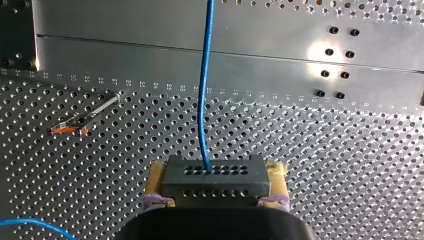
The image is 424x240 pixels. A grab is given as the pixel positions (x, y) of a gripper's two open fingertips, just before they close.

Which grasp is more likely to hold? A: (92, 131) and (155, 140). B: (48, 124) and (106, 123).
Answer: B

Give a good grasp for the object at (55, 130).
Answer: [[74, 108], [78, 137]]

